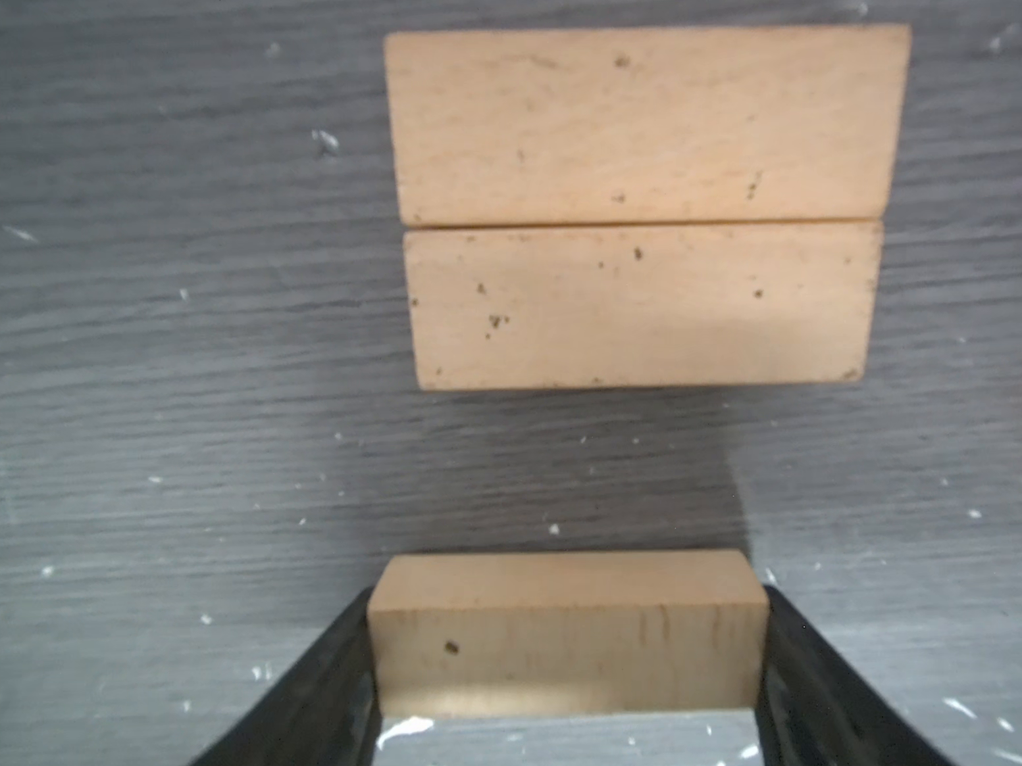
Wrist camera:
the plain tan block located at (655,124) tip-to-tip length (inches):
2.9
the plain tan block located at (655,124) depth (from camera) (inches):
2.5
